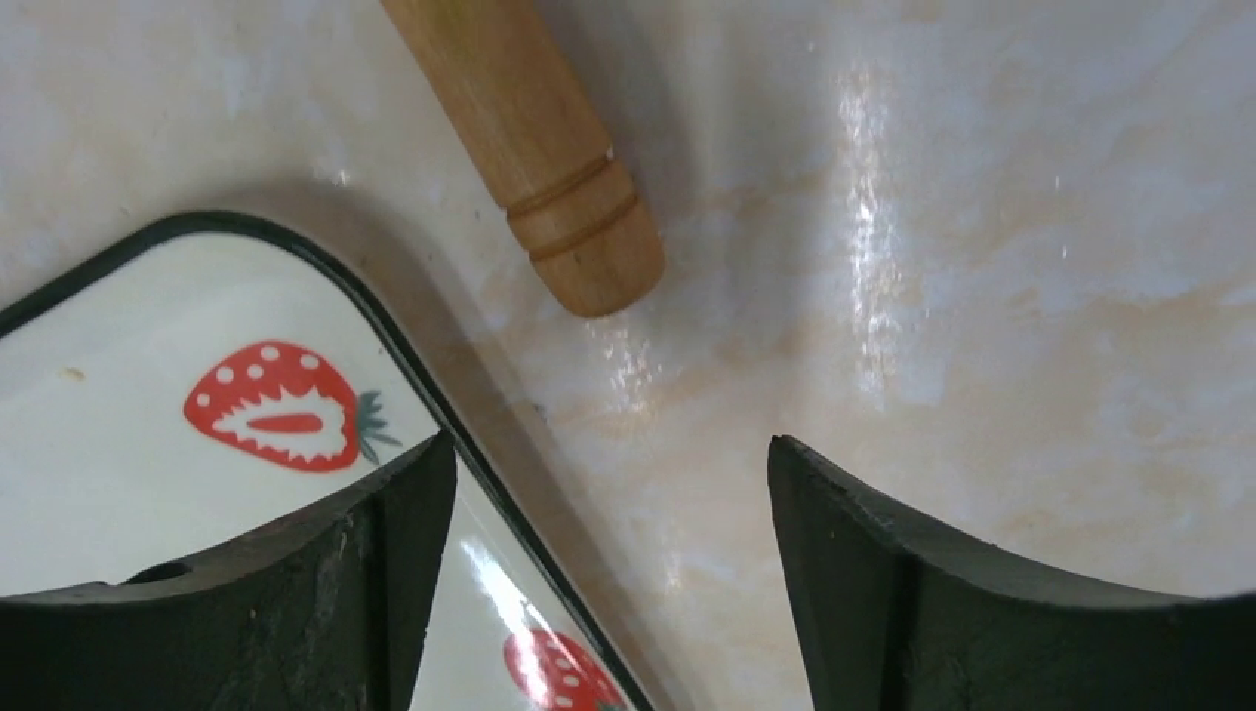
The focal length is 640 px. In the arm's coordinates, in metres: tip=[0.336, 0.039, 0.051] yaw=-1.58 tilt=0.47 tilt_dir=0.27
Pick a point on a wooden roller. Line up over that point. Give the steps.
Wooden roller: pixel (511, 97)
Going straight down, the gripper lands at: (630, 384)
Offset right in the picture: about -0.019 m
Offset up in the picture: about 0.076 m
Picture right, in the arm's axes = (cos(yaw), sin(yaw)) = (cos(-1.58), sin(-1.58)) = (-0.009, -1.000)
Picture up, in the arm's axes = (-sin(yaw), cos(yaw)) = (1.000, -0.009)
Move = offset right * picture right + offset up * picture up = -0.019 * (-0.009, -1.000) + 0.076 * (1.000, -0.009) = (0.076, 0.018) m
New position = tip + move = (0.336, 0.039) + (0.076, 0.018) = (0.412, 0.057) m
Distance to move = sqrt(0.076^2 + 0.018^2) = 0.078 m
Lined up to begin with (within 0.02 m)? 0.078 >= 0.02, so no
